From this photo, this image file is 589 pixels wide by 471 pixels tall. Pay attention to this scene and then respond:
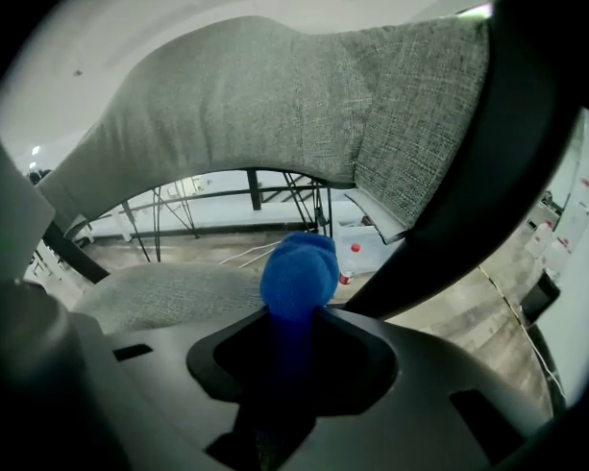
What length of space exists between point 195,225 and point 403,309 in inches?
45.74

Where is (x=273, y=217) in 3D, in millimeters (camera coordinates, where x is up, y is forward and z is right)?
(116, 939, -138)

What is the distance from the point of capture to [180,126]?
0.143 meters

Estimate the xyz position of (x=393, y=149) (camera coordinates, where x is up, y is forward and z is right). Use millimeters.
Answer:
(43, 58, 49)

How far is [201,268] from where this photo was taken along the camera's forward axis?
6.33 inches

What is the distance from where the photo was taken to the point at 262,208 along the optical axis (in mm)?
1038

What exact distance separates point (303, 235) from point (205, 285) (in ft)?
0.382

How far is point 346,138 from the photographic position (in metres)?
0.082

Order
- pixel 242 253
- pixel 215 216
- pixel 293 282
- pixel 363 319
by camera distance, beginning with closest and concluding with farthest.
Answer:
1. pixel 363 319
2. pixel 293 282
3. pixel 242 253
4. pixel 215 216

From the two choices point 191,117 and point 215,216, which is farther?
point 215,216

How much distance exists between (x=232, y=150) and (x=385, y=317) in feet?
0.780

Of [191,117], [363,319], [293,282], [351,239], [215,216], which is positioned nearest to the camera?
[363,319]

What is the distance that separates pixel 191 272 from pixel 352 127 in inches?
8.30

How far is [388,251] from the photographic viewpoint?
0.565 m

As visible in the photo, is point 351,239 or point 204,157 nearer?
point 204,157

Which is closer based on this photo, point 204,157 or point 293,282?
point 293,282

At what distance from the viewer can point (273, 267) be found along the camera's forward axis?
11.2 centimetres

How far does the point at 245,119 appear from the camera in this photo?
133mm

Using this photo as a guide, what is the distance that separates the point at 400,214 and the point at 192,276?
20.1 cm

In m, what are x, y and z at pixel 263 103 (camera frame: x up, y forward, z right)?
(0.134, 0.117, -0.031)

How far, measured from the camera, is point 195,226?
92.1 centimetres

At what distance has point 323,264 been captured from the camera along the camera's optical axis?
117 mm

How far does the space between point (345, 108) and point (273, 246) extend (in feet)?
2.629
